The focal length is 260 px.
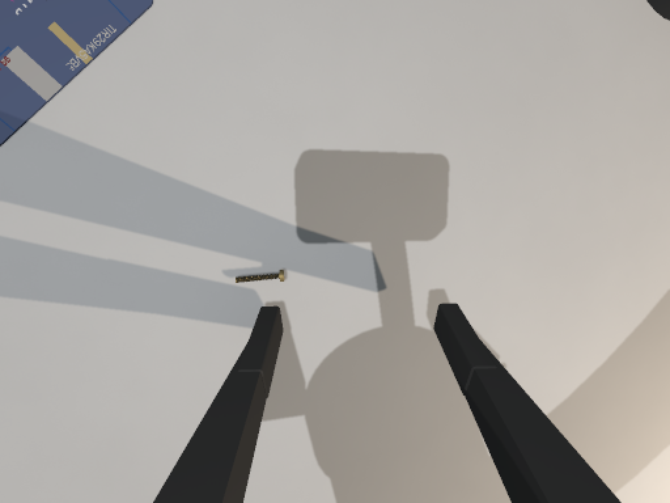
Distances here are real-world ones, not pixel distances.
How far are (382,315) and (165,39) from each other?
15.6cm

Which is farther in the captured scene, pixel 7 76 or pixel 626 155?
pixel 626 155

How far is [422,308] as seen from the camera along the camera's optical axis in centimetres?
14.9

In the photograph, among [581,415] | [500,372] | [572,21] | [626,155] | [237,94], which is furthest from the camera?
[581,415]

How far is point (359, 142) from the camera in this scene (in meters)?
0.127

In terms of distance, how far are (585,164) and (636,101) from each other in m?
0.048

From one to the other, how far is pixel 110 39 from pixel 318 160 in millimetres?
90

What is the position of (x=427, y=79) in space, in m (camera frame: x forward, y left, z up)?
(0.128, -0.045, 0.084)

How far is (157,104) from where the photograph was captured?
0.108 metres

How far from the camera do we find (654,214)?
0.568 feet

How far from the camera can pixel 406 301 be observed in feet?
0.481

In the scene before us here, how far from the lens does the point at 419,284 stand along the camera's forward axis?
14.6cm

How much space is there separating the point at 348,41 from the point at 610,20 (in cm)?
14.8

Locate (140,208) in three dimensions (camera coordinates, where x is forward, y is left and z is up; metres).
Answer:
(0.113, 0.083, 0.018)

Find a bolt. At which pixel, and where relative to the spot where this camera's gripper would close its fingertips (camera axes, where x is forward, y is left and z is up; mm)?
(261,277), offset (-4, 46, 20)

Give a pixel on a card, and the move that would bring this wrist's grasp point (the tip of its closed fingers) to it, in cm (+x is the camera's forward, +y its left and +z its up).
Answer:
(52, 49), offset (-3.0, 11.6, 10.7)

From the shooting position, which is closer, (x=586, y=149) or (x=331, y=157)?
(x=331, y=157)

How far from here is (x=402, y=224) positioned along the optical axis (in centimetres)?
13.8

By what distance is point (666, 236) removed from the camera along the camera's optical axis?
0.178m
